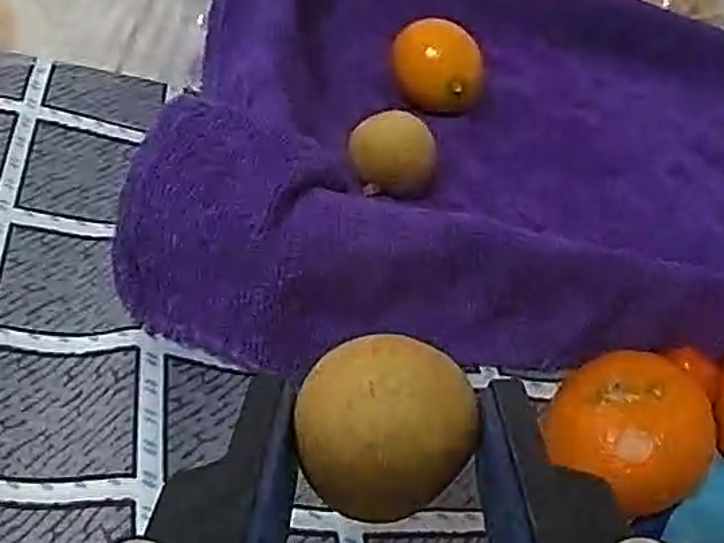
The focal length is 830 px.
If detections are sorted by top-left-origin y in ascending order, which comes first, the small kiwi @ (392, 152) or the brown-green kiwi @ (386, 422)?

the small kiwi

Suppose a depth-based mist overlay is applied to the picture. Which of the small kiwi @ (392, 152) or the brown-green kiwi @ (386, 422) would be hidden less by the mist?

the brown-green kiwi

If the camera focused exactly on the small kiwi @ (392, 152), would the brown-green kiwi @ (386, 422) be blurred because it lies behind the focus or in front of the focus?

in front of the focus

